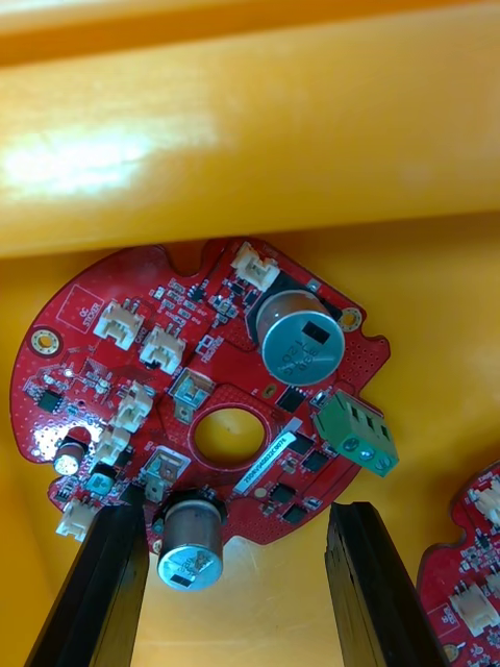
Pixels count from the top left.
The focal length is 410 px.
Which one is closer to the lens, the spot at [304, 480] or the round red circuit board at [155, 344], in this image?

The round red circuit board at [155, 344].

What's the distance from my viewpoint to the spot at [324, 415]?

10.1 cm.

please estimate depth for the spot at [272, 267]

8.3 cm.

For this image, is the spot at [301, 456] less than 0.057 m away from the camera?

No.

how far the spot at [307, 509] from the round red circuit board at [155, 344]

6.8 cm.

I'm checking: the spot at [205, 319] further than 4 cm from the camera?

Yes.

